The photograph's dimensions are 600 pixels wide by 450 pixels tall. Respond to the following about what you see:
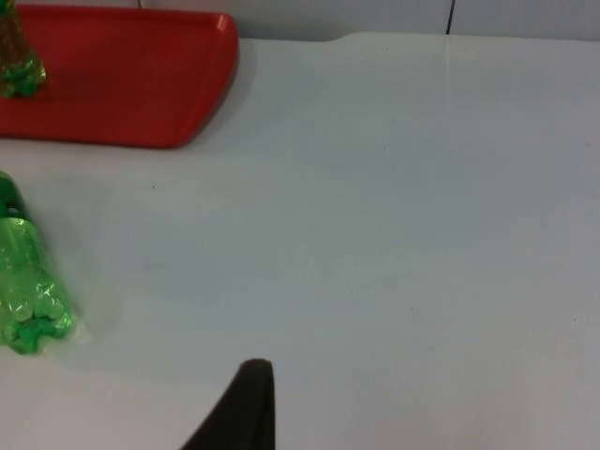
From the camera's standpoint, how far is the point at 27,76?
0.642 m

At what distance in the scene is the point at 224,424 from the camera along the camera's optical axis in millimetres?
88

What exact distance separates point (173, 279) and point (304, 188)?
15.5cm

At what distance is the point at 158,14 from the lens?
2.447 feet

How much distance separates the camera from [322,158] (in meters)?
0.582

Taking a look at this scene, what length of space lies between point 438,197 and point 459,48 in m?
0.263

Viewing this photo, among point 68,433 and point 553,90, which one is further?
point 553,90

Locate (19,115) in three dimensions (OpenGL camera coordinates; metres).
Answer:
(-0.306, 0.138, -0.631)

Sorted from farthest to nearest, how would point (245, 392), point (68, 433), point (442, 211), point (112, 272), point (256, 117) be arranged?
point (256, 117)
point (442, 211)
point (112, 272)
point (68, 433)
point (245, 392)

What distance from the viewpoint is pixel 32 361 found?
0.441m

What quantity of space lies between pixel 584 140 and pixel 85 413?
1.739 feet

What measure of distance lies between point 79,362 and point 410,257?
28.1cm

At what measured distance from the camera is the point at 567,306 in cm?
46.1

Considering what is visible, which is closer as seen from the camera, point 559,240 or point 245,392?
point 245,392

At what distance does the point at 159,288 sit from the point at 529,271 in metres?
0.311

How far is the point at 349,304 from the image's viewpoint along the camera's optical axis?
467mm

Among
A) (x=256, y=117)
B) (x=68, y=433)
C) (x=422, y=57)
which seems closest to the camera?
(x=68, y=433)

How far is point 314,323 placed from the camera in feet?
1.496

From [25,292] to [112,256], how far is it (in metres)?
0.092

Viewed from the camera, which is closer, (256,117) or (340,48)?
(256,117)

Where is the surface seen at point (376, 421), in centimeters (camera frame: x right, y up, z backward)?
(5.4, -12.7, -40.3)

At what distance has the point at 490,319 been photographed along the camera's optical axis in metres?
0.455

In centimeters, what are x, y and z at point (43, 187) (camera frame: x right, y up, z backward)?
(-24.9, 5.2, -56.3)
